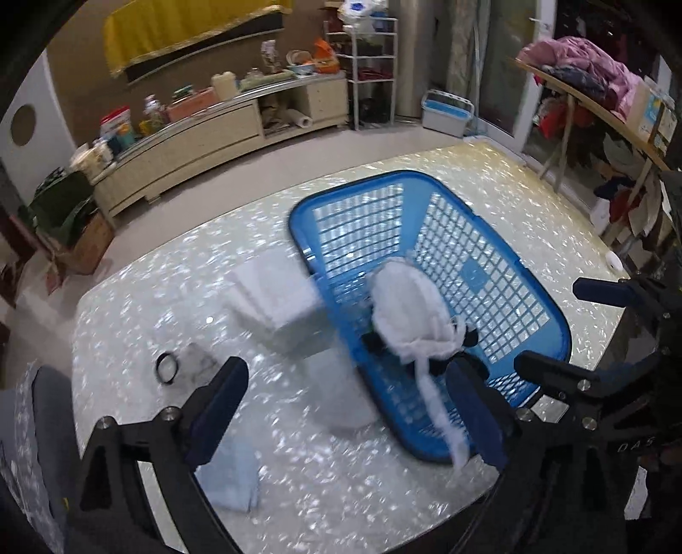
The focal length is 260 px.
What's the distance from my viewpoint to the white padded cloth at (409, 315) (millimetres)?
Roughly 235 mm
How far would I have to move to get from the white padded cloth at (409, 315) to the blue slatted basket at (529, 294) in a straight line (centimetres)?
Roughly 11.7 cm
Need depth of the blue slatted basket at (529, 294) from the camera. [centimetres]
Roughly 19.5 cm
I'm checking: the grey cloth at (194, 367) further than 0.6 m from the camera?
No
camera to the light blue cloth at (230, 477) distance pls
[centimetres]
Roughly 21.6 cm
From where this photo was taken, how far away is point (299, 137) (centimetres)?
Roughly 149.3 cm
